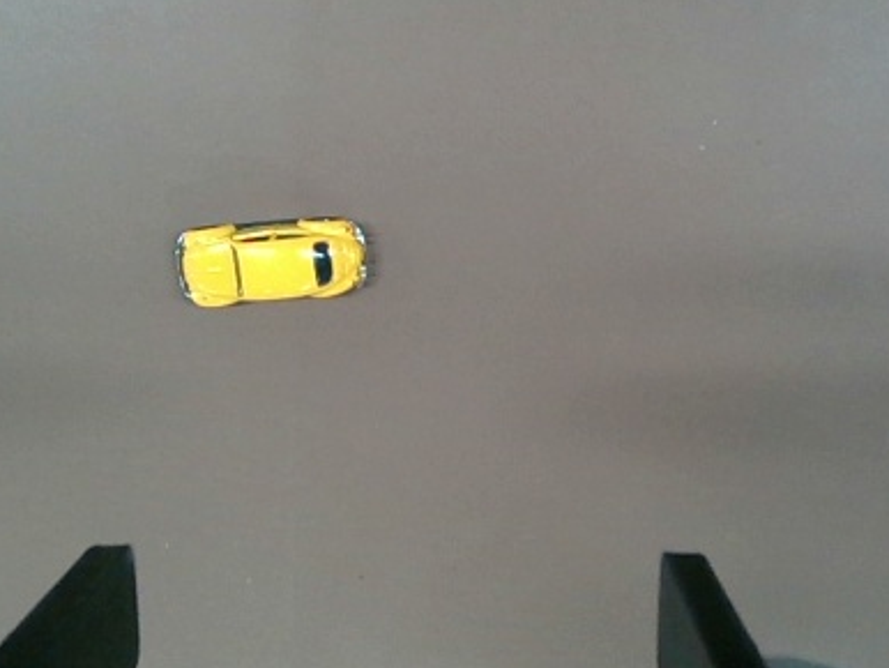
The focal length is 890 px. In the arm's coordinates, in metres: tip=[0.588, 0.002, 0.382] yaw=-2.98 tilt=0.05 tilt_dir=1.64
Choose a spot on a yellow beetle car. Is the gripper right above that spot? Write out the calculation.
Yellow beetle car: pixel (312, 256)
Spot straight below the gripper: (442, 243)
Error right in the picture ≈ -0.074 m
Error up in the picture ≈ -0.001 m
Picture right, in the arm's axes = (cos(yaw), sin(yaw)) = (cos(-2.98), sin(-2.98)) = (-0.987, -0.161)
Picture up, in the arm's axes = (-sin(yaw), cos(yaw)) = (0.161, -0.987)
Move = error right × picture right + error up × picture up = -0.074 × (-0.987, -0.161) + (-0.001) × (0.161, -0.987) = (0.073, 0.013) m
Target = tip + move = (0.588, 0.002) + (0.073, 0.013) = (0.661, 0.015) m
Distance to move = √(0.073² + 0.013²) = 0.074 m
Lined up (within 0.02 m)? 0.074 ≥ 0.02, so no
